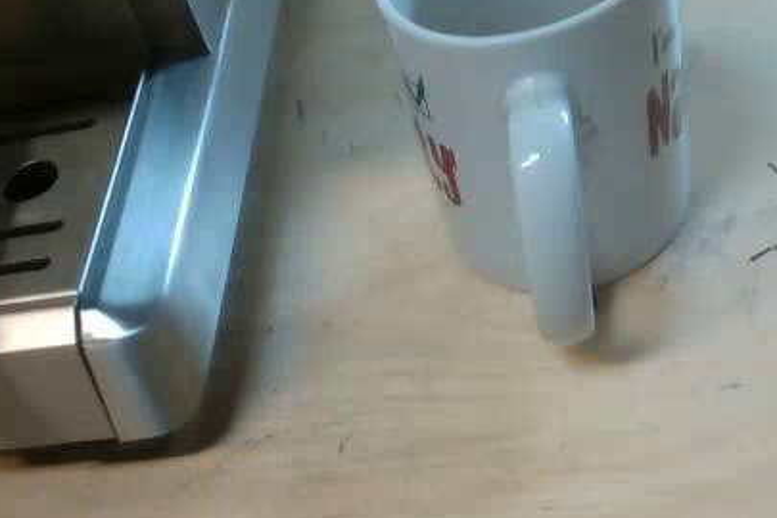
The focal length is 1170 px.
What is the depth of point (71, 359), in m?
0.340
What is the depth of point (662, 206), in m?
0.359
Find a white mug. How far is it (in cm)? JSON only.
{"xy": [540, 52], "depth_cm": 30.0}
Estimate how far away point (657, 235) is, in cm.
36.6
